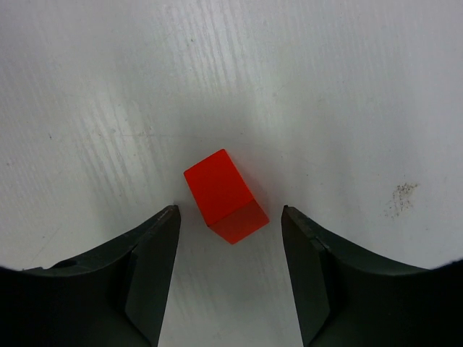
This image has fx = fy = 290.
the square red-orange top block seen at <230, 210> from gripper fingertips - 2 centimetres
